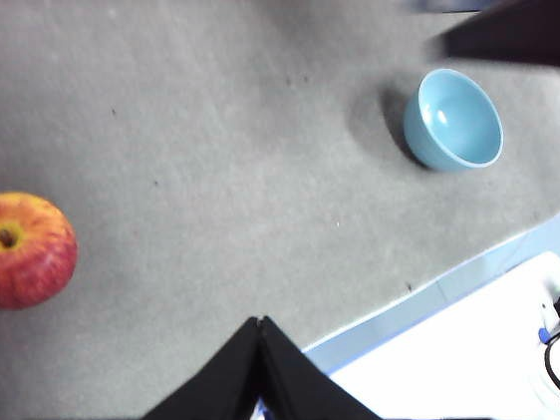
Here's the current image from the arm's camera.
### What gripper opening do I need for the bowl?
0.118 meters

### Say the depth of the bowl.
0.557 meters

